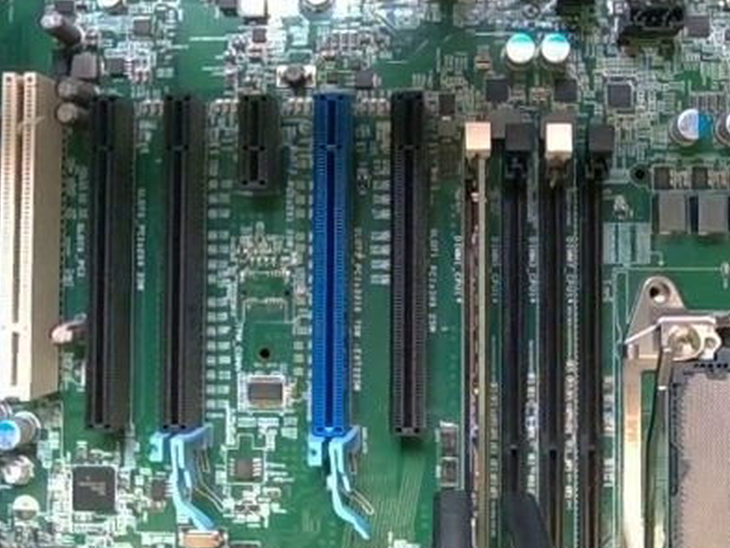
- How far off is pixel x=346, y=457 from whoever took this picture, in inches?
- 7.7 inches
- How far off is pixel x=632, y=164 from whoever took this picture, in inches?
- 7.6 inches
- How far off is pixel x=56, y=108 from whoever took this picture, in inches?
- 8.0 inches
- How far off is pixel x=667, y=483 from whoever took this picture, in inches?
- 7.5 inches
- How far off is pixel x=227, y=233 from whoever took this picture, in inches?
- 8.1 inches
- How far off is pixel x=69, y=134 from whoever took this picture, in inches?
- 8.2 inches
